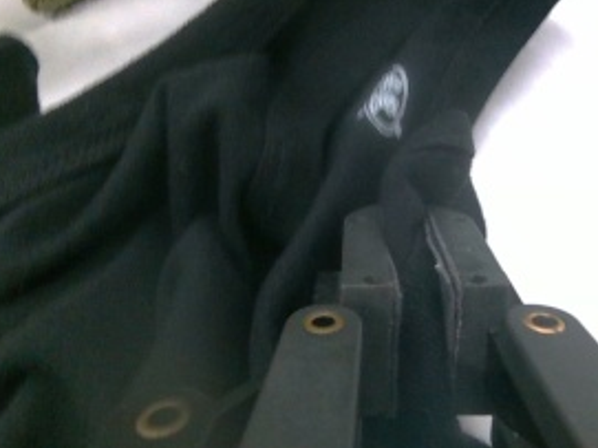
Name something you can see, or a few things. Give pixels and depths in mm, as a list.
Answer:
- small white logo [387,102]: 126 mm

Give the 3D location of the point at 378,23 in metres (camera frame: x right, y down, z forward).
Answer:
(0.025, -0.062, 0.146)

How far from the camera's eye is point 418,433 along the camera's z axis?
0.079m

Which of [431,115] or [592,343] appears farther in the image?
[431,115]

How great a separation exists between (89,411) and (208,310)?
34 millimetres

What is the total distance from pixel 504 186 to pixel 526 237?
0.017 metres

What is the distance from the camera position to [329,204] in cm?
11.8

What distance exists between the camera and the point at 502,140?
0.457 ft

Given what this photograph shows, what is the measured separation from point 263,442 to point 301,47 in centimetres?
12.9

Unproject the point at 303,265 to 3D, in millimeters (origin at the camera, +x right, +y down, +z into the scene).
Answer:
(1, 10, 111)

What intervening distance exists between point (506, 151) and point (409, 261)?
68 mm

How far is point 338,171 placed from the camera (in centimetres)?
12.3

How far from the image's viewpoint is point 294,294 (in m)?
0.108

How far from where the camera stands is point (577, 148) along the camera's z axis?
0.428 ft

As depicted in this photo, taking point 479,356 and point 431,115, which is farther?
point 431,115

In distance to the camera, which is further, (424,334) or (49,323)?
(49,323)

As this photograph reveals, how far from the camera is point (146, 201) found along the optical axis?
144 mm

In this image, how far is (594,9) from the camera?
0.510 ft
